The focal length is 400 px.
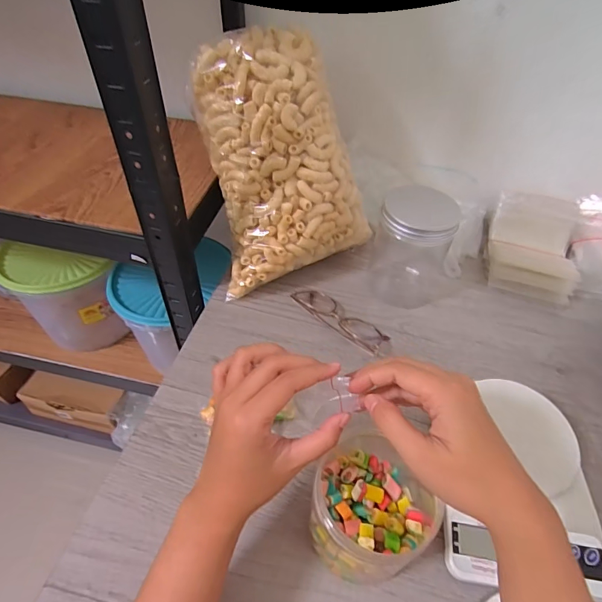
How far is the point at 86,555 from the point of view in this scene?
0.323 metres

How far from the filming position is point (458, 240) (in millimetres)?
605

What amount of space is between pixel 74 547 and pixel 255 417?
218 millimetres

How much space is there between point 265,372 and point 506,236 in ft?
1.647

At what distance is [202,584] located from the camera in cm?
25.0

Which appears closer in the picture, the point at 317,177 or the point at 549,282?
the point at 317,177

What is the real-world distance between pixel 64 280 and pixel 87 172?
20.4 centimetres

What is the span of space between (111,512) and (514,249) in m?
0.567

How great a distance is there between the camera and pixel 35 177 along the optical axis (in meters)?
0.539

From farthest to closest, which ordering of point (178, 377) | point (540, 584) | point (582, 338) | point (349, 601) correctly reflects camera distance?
point (582, 338) > point (178, 377) > point (349, 601) > point (540, 584)

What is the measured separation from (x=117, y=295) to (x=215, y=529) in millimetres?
478

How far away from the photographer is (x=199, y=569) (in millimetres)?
250

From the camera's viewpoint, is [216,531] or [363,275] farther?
[363,275]

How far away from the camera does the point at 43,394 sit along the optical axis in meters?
1.029

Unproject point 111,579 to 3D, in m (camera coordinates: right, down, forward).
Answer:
(-0.148, 0.218, 0.314)

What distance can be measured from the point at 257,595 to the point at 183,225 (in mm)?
374

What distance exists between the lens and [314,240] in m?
0.506

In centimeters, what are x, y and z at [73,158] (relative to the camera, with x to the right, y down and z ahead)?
(-33.3, -20.9, 58.7)

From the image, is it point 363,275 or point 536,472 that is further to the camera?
point 363,275

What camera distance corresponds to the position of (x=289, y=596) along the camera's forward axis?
0.312m

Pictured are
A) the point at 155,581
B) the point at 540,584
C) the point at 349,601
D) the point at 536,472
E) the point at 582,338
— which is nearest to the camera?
the point at 540,584

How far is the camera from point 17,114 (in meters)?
0.681

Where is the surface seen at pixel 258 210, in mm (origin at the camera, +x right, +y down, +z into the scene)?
(-52, -110, 487)
